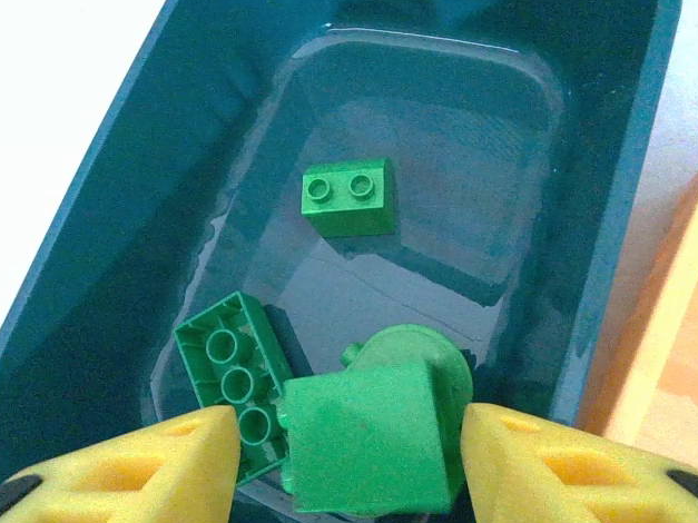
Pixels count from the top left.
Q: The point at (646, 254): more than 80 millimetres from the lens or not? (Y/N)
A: Y.
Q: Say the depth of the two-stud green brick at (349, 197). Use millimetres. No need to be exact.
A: ~161 millimetres.
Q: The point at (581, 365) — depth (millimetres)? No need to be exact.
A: ~99 millimetres.
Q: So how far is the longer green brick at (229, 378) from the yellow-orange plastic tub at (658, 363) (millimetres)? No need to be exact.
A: ~130 millimetres.
